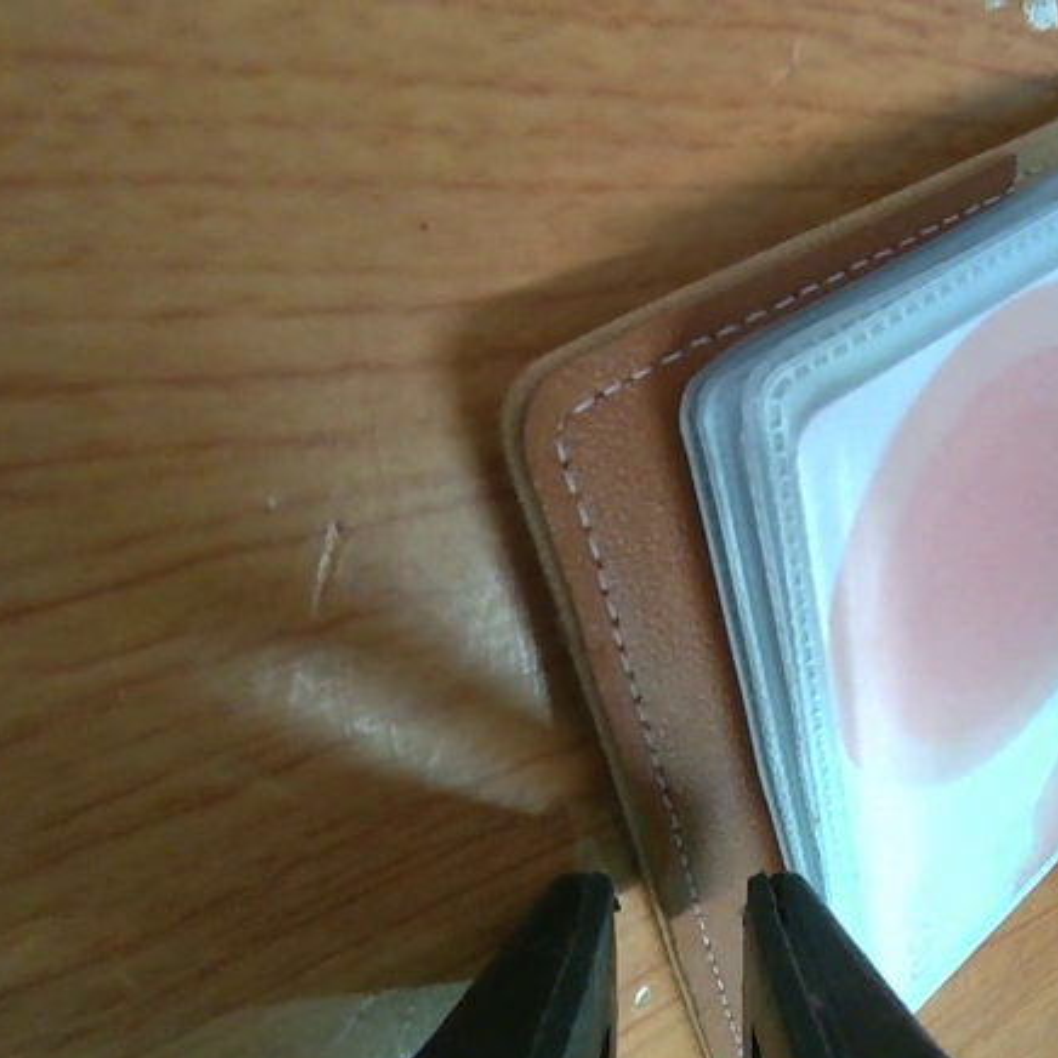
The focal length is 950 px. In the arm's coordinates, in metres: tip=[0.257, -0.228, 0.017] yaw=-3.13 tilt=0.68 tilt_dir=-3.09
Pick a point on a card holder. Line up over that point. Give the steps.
Card holder: pixel (603, 471)
Where the gripper would land: (654, 914)
Gap right in the picture ≈ -0.006 m
Gap up in the picture ≈ 0.049 m
Picture right, in the arm's axes = (cos(yaw), sin(yaw)) = (cos(-3.13), sin(-3.13)) = (-1.000, -0.012)
Picture up, in the arm's axes = (-sin(yaw), cos(yaw)) = (0.012, -1.000)
Move = gap right * picture right + gap up * picture up = -0.006 * (-1.000, -0.012) + 0.049 * (0.012, -1.000) = (0.007, -0.049) m
Goal = tip + move = (0.257, -0.228) + (0.007, -0.049) = (0.264, -0.277) m
Length of the move = sqrt(0.007^2 + (-0.049)^2) = 0.049 m
Already lined up (within 0.02 m)? 0.049 >= 0.02, so no
